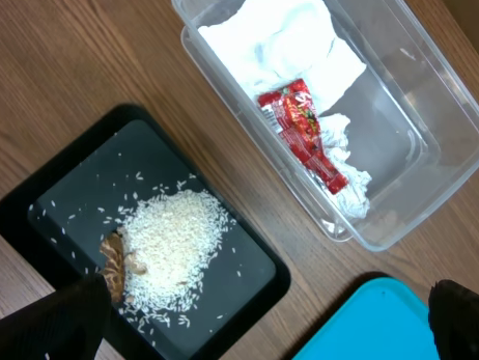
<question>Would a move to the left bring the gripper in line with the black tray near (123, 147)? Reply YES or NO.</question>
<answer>YES</answer>
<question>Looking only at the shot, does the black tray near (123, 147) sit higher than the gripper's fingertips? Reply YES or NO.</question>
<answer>YES</answer>
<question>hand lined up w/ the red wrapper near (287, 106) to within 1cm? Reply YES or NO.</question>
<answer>NO</answer>
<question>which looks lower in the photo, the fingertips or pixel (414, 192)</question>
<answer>the fingertips</answer>
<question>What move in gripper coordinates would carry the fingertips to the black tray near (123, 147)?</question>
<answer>left by 16.9cm, down by 6.8cm, forward by 28.5cm</answer>
